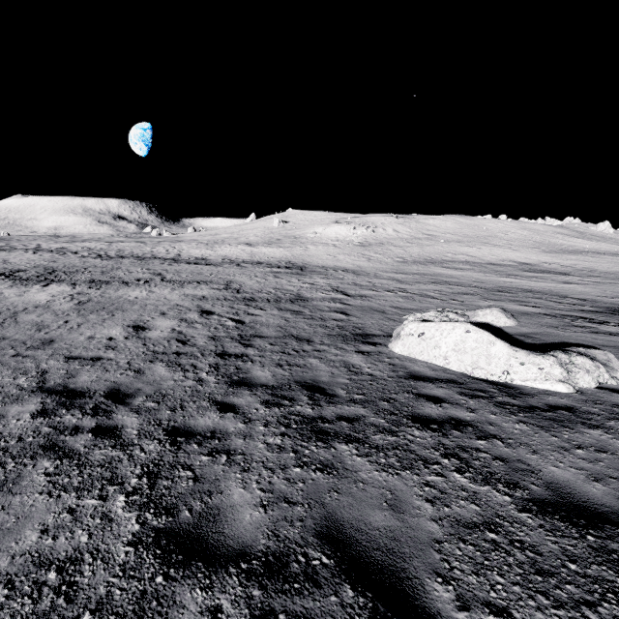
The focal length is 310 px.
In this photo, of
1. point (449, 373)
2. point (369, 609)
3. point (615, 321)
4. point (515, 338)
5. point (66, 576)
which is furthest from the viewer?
point (615, 321)

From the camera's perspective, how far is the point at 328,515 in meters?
3.36

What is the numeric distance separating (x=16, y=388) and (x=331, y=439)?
7024 mm

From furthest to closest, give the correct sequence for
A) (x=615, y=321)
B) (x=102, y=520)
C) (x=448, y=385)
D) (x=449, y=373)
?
(x=615, y=321), (x=449, y=373), (x=448, y=385), (x=102, y=520)

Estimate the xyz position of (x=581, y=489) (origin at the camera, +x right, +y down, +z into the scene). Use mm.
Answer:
(3289, 2179, 3738)

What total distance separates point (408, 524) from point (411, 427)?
2.09m

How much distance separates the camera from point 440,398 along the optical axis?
6.29 meters

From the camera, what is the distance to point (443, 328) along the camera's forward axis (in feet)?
28.3

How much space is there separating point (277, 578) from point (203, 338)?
870 centimetres

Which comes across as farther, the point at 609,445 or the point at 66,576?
the point at 609,445

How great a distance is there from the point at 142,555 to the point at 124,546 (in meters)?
0.24

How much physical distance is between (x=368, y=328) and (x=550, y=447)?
7.89 metres

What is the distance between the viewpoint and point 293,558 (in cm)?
287

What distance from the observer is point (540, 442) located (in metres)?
4.73

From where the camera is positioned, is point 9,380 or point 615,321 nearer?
point 9,380

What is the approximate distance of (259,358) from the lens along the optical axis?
345 inches

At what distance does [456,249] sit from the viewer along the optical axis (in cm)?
4616

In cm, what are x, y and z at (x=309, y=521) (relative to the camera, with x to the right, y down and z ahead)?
(1, 225, 328)

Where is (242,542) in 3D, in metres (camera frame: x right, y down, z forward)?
(-0.66, 2.28, 3.04)

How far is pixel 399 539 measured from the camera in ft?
10.1

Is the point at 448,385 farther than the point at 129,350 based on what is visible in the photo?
No

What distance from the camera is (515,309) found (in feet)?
53.0

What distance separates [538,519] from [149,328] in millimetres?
12019
